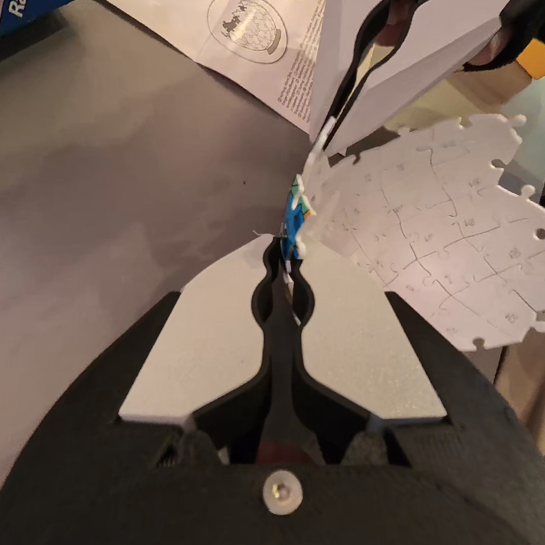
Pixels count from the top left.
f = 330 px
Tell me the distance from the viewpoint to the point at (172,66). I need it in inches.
6.9
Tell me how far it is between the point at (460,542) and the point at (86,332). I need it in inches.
5.4
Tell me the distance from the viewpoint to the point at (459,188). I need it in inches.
6.3
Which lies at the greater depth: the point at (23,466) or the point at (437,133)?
point at (437,133)
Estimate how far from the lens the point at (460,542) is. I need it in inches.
1.7
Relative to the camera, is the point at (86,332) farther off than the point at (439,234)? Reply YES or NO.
NO
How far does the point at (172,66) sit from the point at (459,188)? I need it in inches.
6.4
